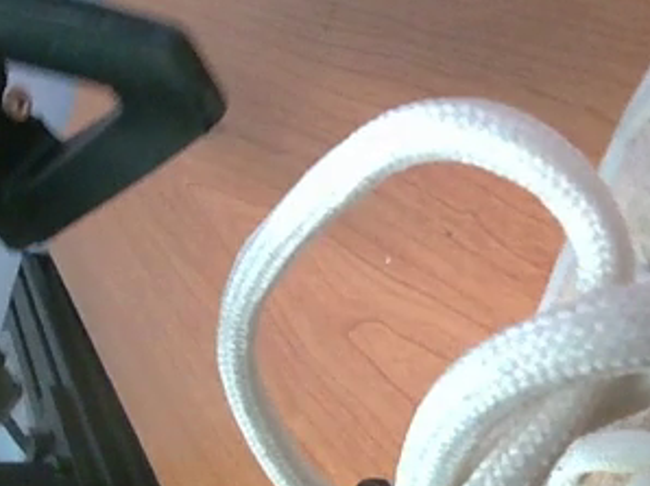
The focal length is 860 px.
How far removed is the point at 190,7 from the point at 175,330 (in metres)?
0.18

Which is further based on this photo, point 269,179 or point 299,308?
point 269,179

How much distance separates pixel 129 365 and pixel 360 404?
0.723ft

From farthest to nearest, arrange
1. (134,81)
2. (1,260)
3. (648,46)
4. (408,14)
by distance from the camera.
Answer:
(1,260)
(408,14)
(648,46)
(134,81)

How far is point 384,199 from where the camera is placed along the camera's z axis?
281 millimetres

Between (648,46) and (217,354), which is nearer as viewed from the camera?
(648,46)

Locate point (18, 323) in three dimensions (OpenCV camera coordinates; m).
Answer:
(-0.238, 0.063, 0.698)

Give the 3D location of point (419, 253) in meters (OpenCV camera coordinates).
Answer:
(0.029, 0.003, 0.260)

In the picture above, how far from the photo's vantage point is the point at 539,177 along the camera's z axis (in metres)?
0.06

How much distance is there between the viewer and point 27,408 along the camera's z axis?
61.6 centimetres

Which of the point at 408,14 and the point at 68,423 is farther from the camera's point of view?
the point at 68,423

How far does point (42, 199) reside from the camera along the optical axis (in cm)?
16.0

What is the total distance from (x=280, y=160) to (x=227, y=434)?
4.42 inches

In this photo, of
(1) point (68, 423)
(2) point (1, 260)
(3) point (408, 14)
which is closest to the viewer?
(3) point (408, 14)

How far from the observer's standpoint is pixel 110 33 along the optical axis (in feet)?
0.39

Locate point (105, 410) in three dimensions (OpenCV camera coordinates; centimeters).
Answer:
(-12.0, 9.2, 48.9)

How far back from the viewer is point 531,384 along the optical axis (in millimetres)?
61

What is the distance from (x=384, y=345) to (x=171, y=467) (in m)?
0.17

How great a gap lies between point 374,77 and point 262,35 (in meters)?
0.11

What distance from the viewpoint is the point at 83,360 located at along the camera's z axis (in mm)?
538

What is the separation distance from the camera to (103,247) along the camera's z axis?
544 millimetres

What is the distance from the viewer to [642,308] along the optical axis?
0.06 metres
